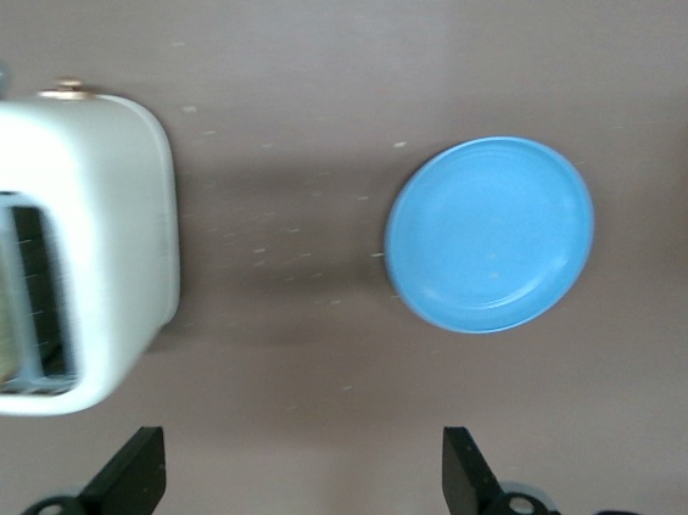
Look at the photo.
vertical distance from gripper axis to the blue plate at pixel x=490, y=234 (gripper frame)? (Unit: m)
0.06 meters up
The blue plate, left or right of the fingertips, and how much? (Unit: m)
0.17 meters right
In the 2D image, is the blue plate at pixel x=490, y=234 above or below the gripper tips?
Above
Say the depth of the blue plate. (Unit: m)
Around 0.47 meters
